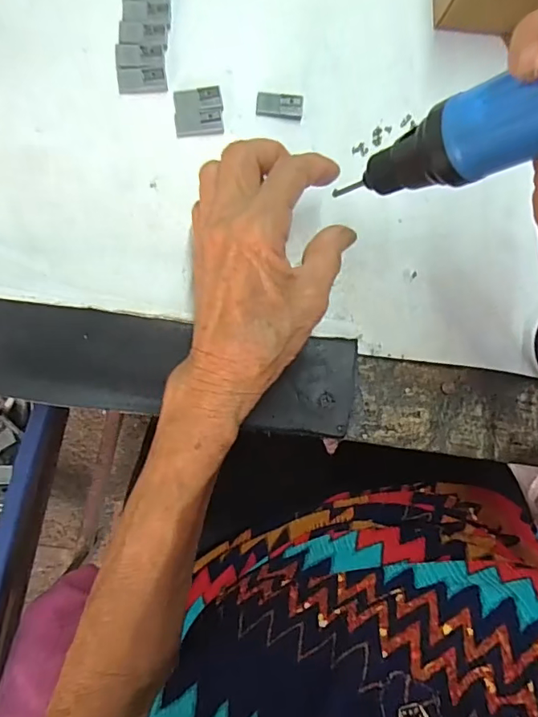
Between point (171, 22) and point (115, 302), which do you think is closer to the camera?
point (115, 302)

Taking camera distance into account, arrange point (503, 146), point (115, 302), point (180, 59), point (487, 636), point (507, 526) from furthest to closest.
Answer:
point (507, 526), point (180, 59), point (115, 302), point (487, 636), point (503, 146)

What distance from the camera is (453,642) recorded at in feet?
0.755

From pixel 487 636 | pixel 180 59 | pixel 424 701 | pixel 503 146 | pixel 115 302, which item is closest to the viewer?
pixel 503 146

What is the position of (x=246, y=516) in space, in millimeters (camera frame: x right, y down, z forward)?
(-26, 179, 562)

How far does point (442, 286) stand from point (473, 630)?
184 mm

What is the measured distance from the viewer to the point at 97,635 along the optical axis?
232 mm

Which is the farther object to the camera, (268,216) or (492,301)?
(492,301)

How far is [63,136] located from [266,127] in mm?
118

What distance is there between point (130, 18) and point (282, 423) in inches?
9.90

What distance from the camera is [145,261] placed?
11.03 inches

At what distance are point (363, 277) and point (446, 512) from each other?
0.616 feet

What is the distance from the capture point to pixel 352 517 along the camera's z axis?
13.51 inches

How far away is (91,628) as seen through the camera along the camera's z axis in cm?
23.5

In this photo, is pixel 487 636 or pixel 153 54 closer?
pixel 487 636

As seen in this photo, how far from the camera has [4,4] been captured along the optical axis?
11.35 inches

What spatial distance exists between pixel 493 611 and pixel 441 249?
0.199 meters

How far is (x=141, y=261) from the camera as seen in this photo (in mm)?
280

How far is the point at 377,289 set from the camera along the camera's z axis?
0.982ft

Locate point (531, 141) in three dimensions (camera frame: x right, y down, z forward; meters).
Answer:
(0.091, -0.076, 0.173)

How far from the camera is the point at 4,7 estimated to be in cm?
28.8

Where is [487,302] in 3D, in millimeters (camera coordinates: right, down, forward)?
(131, -34, 300)

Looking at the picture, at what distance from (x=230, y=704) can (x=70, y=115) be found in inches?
12.38
